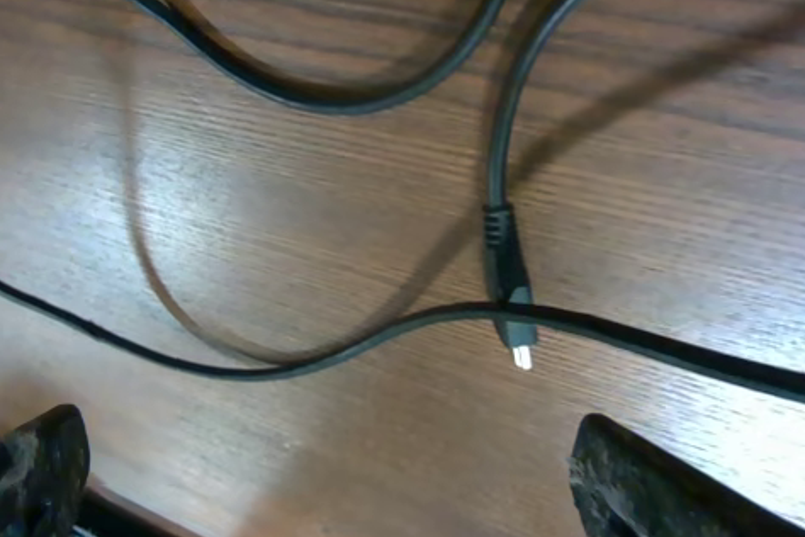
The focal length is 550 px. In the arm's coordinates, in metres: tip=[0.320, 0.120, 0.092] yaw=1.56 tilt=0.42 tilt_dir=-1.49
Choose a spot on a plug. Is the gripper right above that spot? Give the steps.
Plug: at (503, 257)
Going straight down, the gripper lands at: (466, 220)
Gap right in the picture ~ 0.014 m
Gap up in the picture ~ -0.006 m
Picture right, in the arm's axes = (cos(yaw), sin(yaw)) = (cos(1.56), sin(1.56)) = (0.011, 1.000)
Picture up, in the arm's axes = (-sin(yaw), cos(yaw)) = (-1.000, 0.011)
Move = gap right * picture right + gap up * picture up = 0.014 * (0.011, 1.000) + (-0.006) * (-1.000, 0.011) = (0.006, 0.014) m
Target = tip + move = (0.320, 0.120) + (0.006, 0.014) = (0.326, 0.134) m
Length of the move = sqrt(0.006**2 + 0.014**2) = 0.015 m
Lined up (within 0.02 m)? 0.015 < 0.02, so yes
